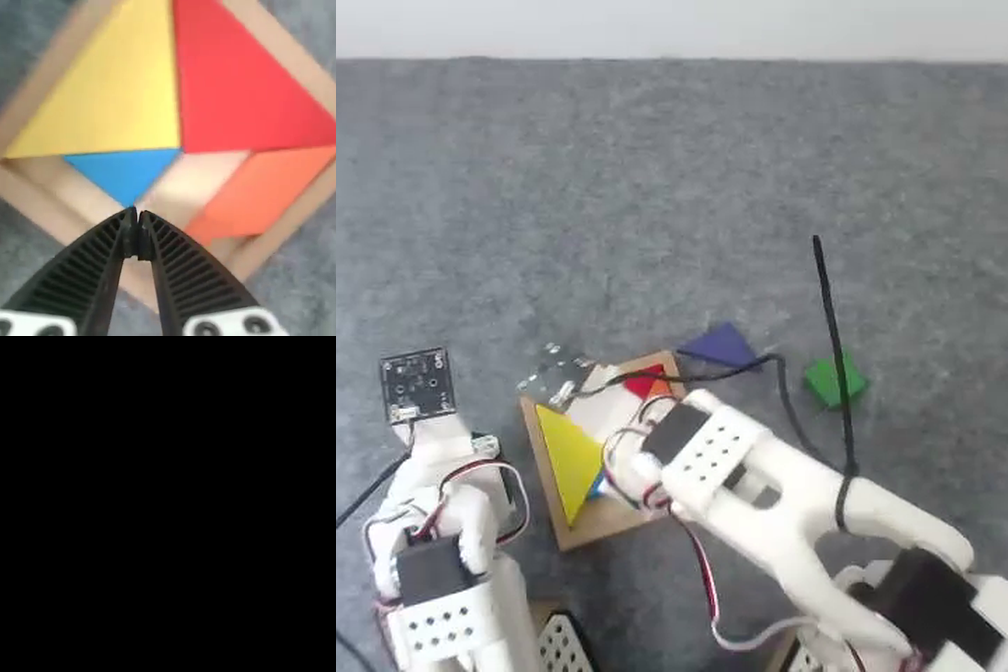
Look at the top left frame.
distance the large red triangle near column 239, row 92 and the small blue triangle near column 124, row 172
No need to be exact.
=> 6 centimeters
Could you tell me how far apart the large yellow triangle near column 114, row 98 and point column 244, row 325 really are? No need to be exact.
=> 9 centimeters
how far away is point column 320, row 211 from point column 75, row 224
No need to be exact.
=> 11 centimeters
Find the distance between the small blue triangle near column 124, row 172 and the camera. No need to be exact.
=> 14 centimeters
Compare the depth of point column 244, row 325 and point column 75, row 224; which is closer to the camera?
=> point column 244, row 325
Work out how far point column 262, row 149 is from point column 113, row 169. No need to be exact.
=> 6 centimeters
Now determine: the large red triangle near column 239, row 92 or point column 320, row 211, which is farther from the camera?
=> point column 320, row 211
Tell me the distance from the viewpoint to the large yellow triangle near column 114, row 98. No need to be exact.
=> 13 centimeters
